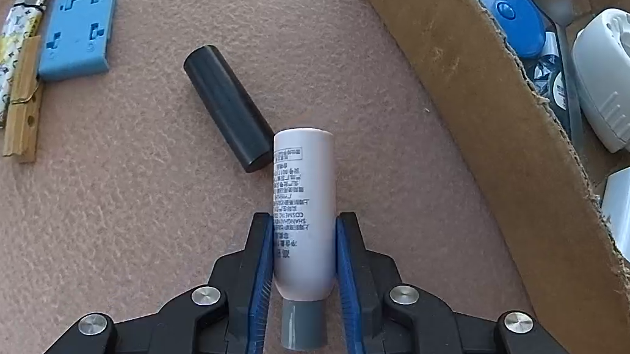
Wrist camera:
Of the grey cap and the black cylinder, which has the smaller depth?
Looks like the grey cap.

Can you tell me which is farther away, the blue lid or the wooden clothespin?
The blue lid is further.

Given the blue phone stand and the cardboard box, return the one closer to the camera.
Looks like the cardboard box.

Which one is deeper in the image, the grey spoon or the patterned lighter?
The grey spoon is further away.

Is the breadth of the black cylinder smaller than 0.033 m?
yes

